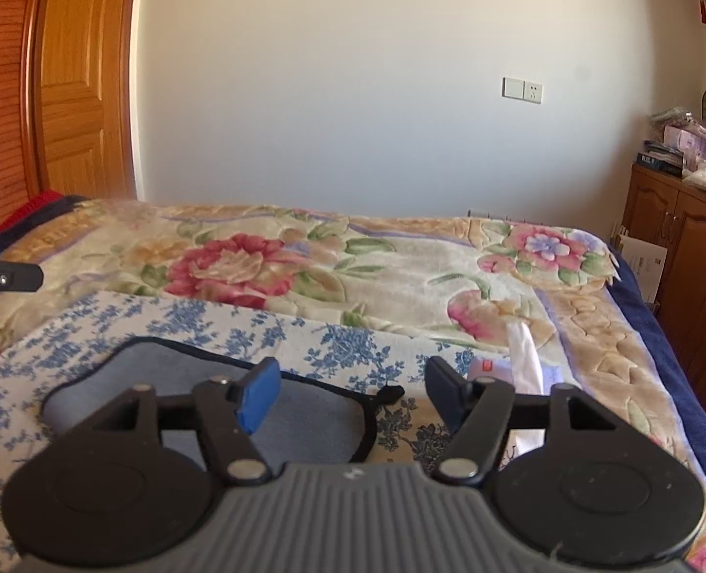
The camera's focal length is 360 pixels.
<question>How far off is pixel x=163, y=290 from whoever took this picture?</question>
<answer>From the lens, pixel x=163, y=290 is about 20.8 in away.</answer>
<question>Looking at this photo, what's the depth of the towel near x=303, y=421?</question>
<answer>The distance between the lens and the towel near x=303, y=421 is 11.2 in.</answer>
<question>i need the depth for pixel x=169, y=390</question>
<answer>The distance between the lens and pixel x=169, y=390 is 11.9 in.</answer>
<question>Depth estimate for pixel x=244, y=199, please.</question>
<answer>Pixel x=244, y=199 sits 63.8 in from the camera.</answer>
